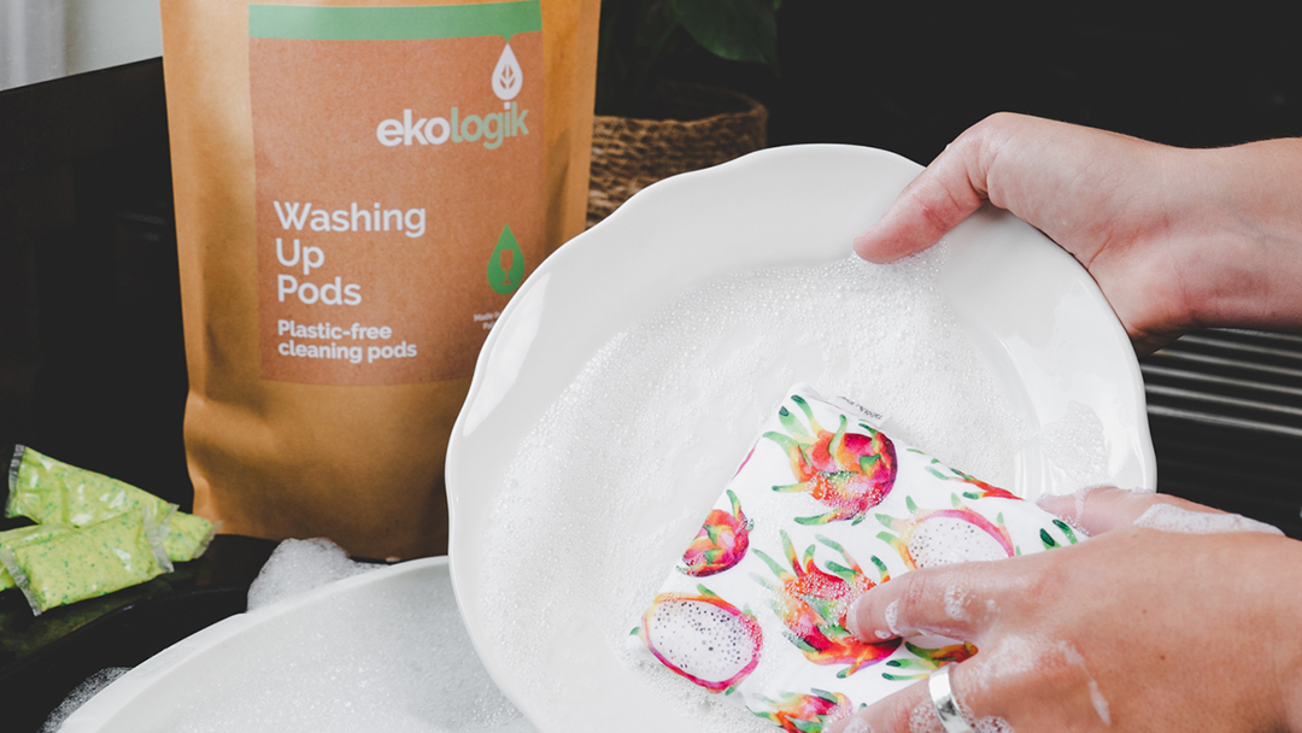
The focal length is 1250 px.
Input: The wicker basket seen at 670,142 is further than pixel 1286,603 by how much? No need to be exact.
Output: 25 cm
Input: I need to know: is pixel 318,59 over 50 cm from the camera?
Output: Nope
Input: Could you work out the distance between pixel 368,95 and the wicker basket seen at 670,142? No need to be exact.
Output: 20 cm
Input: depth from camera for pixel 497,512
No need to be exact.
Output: 38 cm
